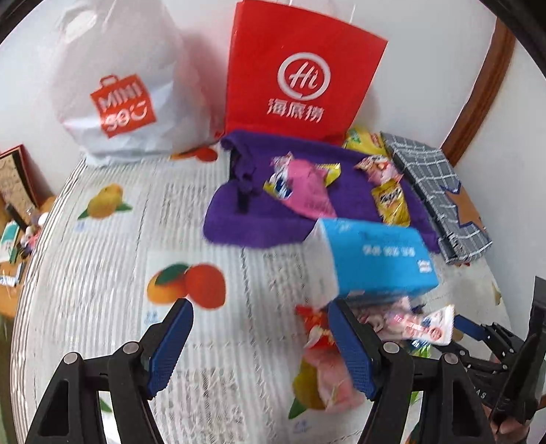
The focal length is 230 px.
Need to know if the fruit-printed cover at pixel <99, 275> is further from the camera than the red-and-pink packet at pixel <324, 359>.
yes
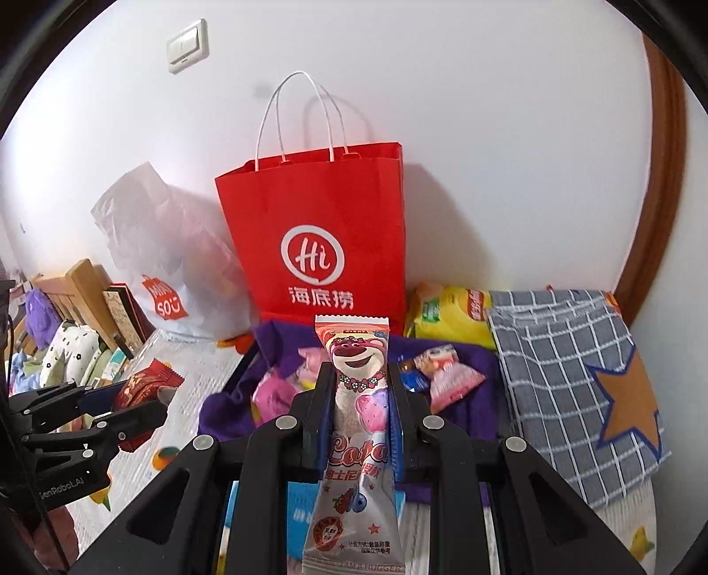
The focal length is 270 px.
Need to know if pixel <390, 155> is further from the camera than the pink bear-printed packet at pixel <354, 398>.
yes
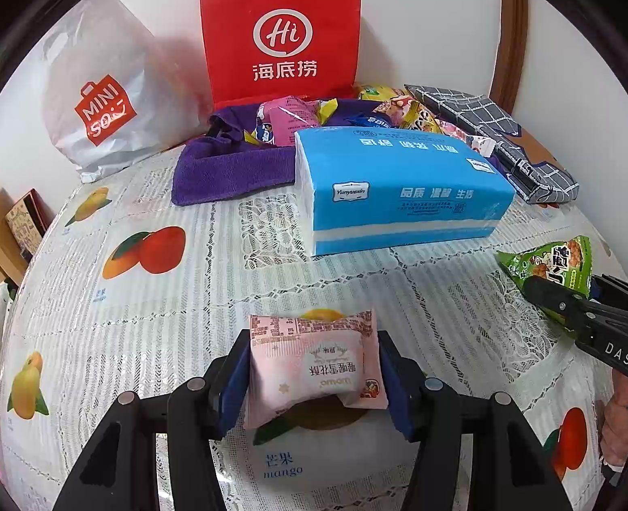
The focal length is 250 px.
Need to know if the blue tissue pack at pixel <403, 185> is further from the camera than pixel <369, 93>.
no
